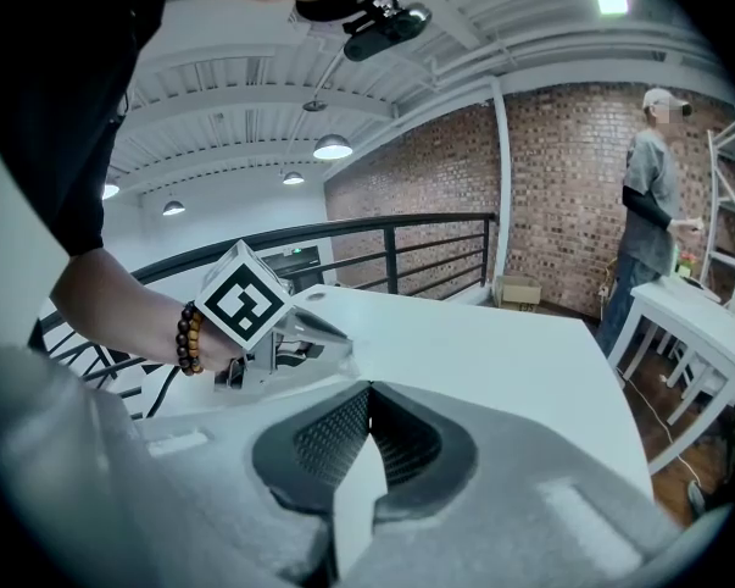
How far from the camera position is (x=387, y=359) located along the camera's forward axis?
304 mm

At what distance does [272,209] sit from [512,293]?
17.862 ft

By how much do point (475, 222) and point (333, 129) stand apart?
10.321 feet

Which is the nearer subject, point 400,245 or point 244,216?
point 400,245

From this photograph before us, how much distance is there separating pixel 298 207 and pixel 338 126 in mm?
2593

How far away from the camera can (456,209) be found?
7.171 feet

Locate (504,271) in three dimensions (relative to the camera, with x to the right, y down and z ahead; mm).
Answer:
(1619, -260, 1872)

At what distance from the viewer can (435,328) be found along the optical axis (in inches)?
14.43

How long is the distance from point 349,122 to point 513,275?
3624 millimetres

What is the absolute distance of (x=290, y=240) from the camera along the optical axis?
2.743ft

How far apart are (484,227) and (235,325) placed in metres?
2.317

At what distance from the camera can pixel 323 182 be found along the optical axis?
478.9cm

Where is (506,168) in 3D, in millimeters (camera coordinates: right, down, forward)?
(1426, -1281, 1384)

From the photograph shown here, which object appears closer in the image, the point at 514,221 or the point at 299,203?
the point at 514,221

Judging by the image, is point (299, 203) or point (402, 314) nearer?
point (402, 314)

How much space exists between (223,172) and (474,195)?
18.057ft

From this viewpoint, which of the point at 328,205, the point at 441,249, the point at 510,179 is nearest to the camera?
the point at 510,179

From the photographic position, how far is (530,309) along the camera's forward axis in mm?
1499

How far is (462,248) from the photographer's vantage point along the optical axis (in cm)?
232.5

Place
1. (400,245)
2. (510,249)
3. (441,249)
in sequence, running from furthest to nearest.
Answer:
(400,245), (441,249), (510,249)

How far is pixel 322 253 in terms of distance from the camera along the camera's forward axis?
5.859 meters

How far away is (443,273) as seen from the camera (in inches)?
108.34

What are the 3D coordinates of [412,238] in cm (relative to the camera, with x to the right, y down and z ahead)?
(76.9, -94.8, 300.8)
